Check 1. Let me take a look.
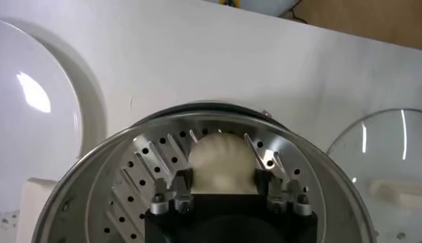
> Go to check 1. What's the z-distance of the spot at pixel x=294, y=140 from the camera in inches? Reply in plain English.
The estimated depth of the spot at pixel x=294, y=140 from the camera is 6.8 inches.
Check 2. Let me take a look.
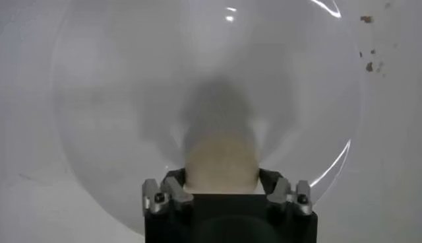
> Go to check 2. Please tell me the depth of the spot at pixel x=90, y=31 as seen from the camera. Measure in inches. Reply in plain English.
The estimated depth of the spot at pixel x=90, y=31 from the camera is 8.6 inches.
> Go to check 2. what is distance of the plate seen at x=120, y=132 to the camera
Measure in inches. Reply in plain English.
Looking through the camera, the plate seen at x=120, y=132 is about 9.2 inches away.
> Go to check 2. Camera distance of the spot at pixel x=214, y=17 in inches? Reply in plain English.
The distance between the lens and the spot at pixel x=214, y=17 is 9.3 inches.
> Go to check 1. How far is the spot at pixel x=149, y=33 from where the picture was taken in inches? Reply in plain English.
The spot at pixel x=149, y=33 lies at roughly 14.1 inches from the camera.
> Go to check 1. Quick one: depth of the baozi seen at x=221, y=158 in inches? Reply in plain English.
The baozi seen at x=221, y=158 sits 8.9 inches from the camera.
